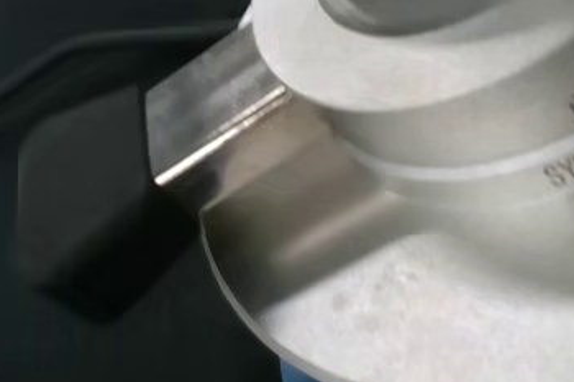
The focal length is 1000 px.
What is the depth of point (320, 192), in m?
0.179
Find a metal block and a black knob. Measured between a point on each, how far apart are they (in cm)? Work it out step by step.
Metal block: pixel (474, 210), depth ≈ 15.5 cm
Black knob: pixel (99, 200), depth ≈ 17.7 cm
Difference in the image plane ≈ 6.1 cm
Depth difference = 17.7 − 15.5 = 2.2 cm
Total distance = √(difference in the image plane² + depth difference²) = √(6.1² + 2.2²) = 6.5 cm
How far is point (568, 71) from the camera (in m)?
0.133
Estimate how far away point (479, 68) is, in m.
0.136
